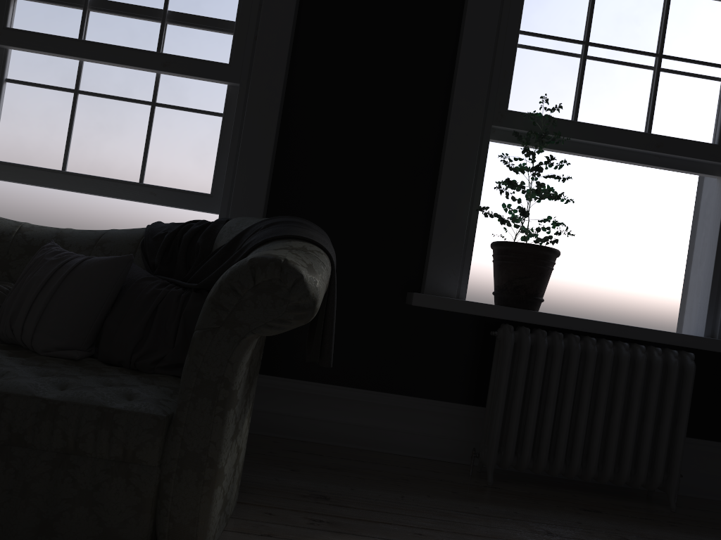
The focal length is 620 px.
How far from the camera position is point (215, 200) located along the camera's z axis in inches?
136

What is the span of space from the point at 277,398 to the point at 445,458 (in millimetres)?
1004

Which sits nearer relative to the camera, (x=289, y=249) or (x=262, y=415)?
(x=289, y=249)

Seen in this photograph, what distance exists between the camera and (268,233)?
229 centimetres

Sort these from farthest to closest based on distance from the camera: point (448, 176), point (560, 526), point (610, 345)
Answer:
point (448, 176) > point (610, 345) > point (560, 526)

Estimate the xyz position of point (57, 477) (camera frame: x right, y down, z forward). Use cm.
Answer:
(-89, 57, 183)

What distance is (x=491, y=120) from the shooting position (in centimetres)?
347

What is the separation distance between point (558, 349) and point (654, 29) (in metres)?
1.92

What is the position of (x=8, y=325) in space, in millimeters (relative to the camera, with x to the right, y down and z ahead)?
(-1366, 166, 2424)

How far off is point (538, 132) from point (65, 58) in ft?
8.73

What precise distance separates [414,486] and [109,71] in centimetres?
276

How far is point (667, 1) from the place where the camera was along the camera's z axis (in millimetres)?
3534

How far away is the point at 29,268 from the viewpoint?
8.50 ft

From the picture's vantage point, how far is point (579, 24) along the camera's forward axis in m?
3.52

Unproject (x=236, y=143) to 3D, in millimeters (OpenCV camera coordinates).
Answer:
(-680, -760, 3415)

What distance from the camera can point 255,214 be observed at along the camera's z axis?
11.1 feet

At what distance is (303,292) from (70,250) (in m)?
1.53

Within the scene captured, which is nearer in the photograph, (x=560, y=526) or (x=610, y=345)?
(x=560, y=526)

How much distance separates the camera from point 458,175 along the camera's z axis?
3.43 meters

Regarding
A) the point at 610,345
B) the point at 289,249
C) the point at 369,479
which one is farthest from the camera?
the point at 610,345

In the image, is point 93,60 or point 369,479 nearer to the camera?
point 369,479

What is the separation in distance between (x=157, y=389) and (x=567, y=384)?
6.85 feet

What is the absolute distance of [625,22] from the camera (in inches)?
139
